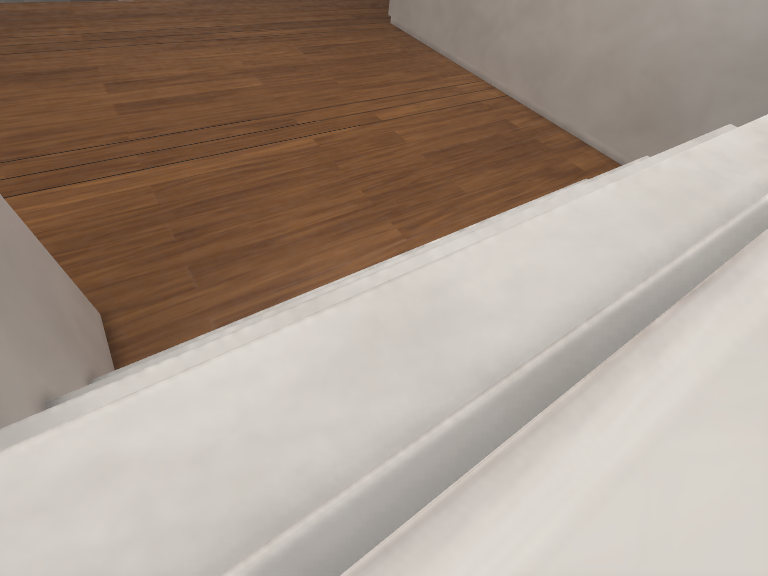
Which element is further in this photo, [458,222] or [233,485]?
[458,222]

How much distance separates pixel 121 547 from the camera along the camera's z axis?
0.18 meters

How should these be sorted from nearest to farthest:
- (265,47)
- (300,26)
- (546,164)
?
(546,164), (265,47), (300,26)

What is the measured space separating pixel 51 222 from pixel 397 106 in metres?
1.89

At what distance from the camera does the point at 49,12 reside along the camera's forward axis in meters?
2.58

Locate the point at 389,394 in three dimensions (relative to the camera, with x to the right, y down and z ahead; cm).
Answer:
(0.4, 7.3, 25.1)

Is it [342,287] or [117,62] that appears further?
[117,62]

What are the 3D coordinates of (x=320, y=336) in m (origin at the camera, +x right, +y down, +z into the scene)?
(-0.048, 0.036, 0.272)

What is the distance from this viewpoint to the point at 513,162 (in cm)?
207.9

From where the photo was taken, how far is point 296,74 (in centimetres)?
244.8

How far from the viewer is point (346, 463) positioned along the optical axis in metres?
0.22

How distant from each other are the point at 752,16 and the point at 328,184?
1991 mm

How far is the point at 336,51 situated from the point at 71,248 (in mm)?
2366

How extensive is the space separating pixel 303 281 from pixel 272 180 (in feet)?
2.08

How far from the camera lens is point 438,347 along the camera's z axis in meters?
0.28

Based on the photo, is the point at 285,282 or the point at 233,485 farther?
the point at 285,282

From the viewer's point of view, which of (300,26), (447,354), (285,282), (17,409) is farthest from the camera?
(300,26)

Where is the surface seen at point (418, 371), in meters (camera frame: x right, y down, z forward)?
(0.025, 0.061, 0.264)

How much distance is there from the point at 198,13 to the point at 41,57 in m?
1.27

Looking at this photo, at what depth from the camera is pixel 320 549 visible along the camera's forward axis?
0.08 m

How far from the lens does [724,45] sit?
1677 millimetres

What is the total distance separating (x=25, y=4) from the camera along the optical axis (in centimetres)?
261.0

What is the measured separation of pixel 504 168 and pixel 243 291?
60.66 inches
